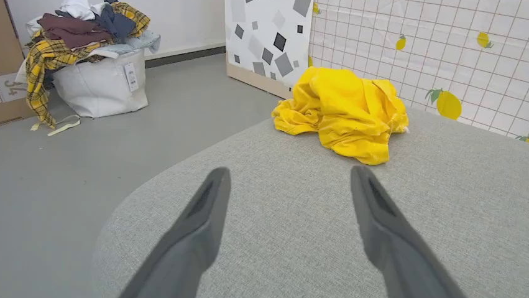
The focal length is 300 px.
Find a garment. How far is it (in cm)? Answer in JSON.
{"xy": [343, 109], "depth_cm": 37.5}
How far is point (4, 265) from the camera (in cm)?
68.7
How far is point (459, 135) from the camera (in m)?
0.454
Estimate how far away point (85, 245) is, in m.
0.747
